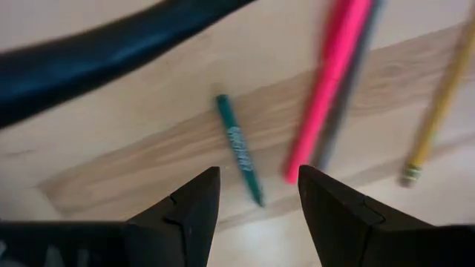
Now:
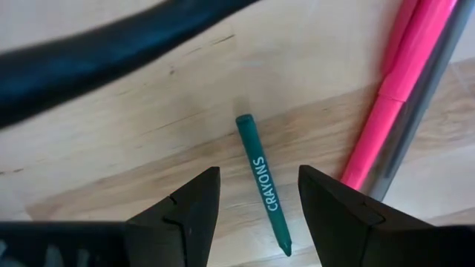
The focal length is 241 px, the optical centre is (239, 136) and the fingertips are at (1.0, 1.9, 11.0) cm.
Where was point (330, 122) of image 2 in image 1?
[287, 98]
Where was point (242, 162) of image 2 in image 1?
[220, 133]
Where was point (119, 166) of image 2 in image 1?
[121, 142]
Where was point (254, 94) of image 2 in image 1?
[228, 78]
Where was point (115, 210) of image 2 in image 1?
[118, 179]
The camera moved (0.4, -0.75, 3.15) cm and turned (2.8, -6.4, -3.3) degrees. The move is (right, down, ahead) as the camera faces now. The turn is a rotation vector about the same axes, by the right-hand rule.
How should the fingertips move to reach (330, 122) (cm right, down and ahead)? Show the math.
In image 1: (287, 98)
Lens distortion: small
Without the rotation = (287, 98) rotated by (-2.8, 6.4, 3.3) degrees = (317, 113)
Shift in x = 317 - 330 = -13 px
Pixels from centre = 317 - 239 = 78 px
Depth = (focal length * move right - pixels from centre * move ahead) / shift = (241 * 0.4 - 78 * 3.15) / (-13) = (96.4 - 245.7) / (-13) = -149.3 / (-13) = 11.5 cm
Right of the camera = (x - centre x) * depth / focal length = (330 - 239) * 11.5 / 241 = 4.3 cm
Down from the camera = (y - centre y) * depth / focal length = (122 - 136) * 11.5 / 241 = -0.7 cm
From the fingertips = (right, down, depth) - fingertips = (4.3, -0.7, 11.5) - (1.0, 1.9, 11.0) = (3.3, -2.6, 0.5) cm
Would closing now pinch that exact spot? no
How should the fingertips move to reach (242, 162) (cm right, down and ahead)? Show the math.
In image 1: (220, 133)
Lens distortion: small
Without the rotation = (220, 133) rotated by (-2.8, 6.4, 3.3) degrees = (247, 144)
Shift in y = 144 - 162 = -18 px
Pixels from centre = 144 - 136 = 8 px
Depth = (focal length * move down - pixels from centre * move ahead) / shift = (241 * (-0.75) - 8 * 3.15) / (-18) = (-180.75 - 25.2) / (-18) = -205.95 / (-18) = 11.4 cm
Right of the camera = (x - centre x) * depth / focal length = (242 - 239) * 11.4 / 241 = 0.1 cm
Down from the camera = (y - centre y) * depth / focal length = (162 - 136) * 11.4 / 241 = 1.2 cm
From the fingertips = (right, down, depth) - fingertips = (0.1, 1.2, 11.4) - (1.0, 1.9, 11.0) = (-0.9, -0.7, 0.4) cm
Would closing now pinch that exact spot? maybe
